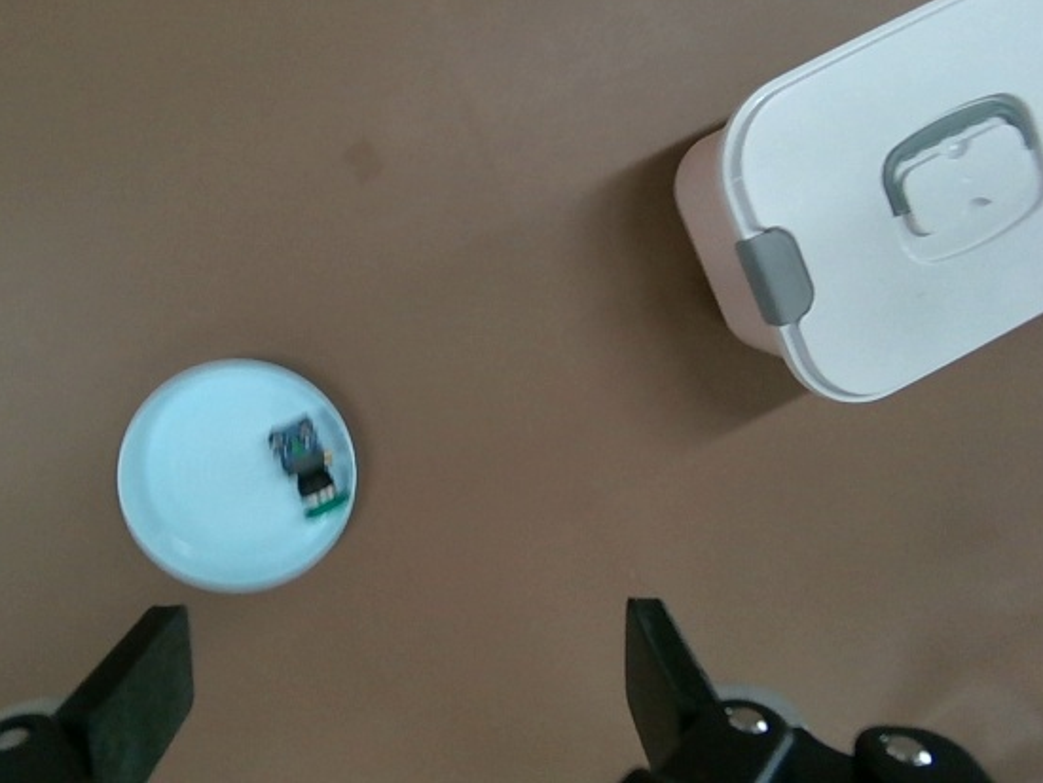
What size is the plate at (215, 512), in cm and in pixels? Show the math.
Physical size ≈ 18.4 cm
Edges: (118, 476), (355, 476)
Size in the image = 355 - 118 = 237 px
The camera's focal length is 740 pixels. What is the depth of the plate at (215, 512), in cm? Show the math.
Depth = focal length · physical size / size in the image = 740 · 18.4 / 237 = 57.5 cm
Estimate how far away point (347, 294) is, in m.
0.600
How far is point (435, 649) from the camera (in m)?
0.645
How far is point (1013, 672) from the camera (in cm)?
74.6
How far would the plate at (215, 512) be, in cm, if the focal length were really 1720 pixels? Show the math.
Depth = focal length · physical size / size in the image = 1720 · 18.4 / 237 = 133.5 cm
